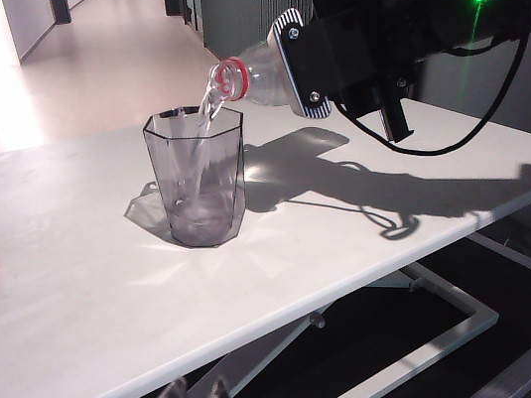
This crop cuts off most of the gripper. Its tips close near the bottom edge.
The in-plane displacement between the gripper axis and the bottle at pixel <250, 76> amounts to 1.3 centimeters to the right and 0.4 centimeters up.
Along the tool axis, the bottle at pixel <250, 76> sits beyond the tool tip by 29.8 centimeters.
